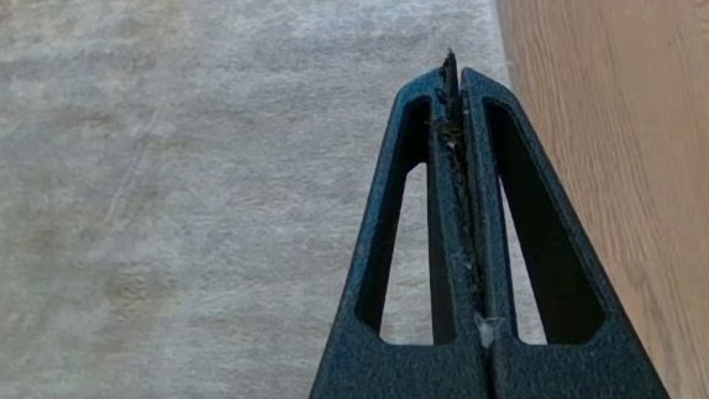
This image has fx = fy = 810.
Compute the depth of the spot at <192, 248> in camera coordinates. Report lengths in centimeters. Answer in a sentence. The distance between the camera and the spot at <192, 248> comes out to 89.7 cm.
what is distance of the spot at <670, 141> to the camera
Report lengths in centimeters. Answer in a sentence. The z-distance from the camera to the spot at <670, 141> is 93.9 cm.
Report the depth value at the spot at <12, 345>. Report lengths in centimeters. Answer in a sentence. In this image, the depth of the spot at <12, 345> is roughly 84.7 cm.
